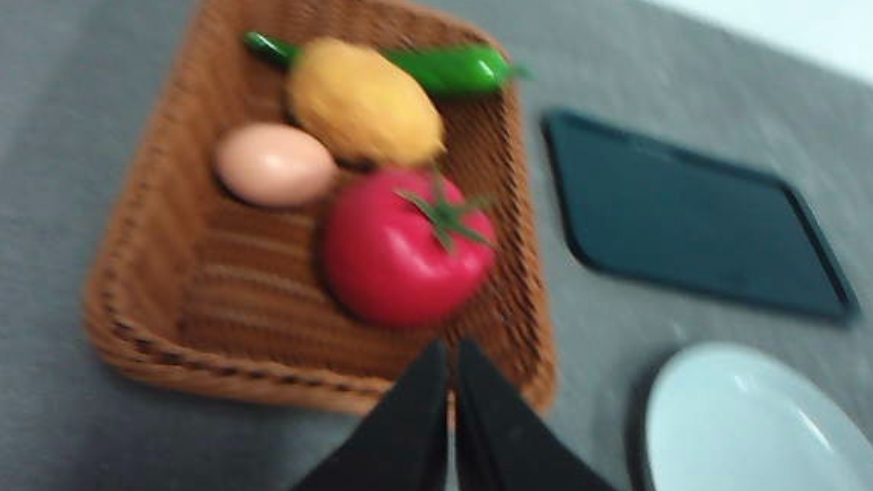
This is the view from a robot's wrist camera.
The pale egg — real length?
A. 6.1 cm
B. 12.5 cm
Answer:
A.
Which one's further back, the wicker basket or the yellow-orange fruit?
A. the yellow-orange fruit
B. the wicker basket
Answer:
A.
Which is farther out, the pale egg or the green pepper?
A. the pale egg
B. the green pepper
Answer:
B.
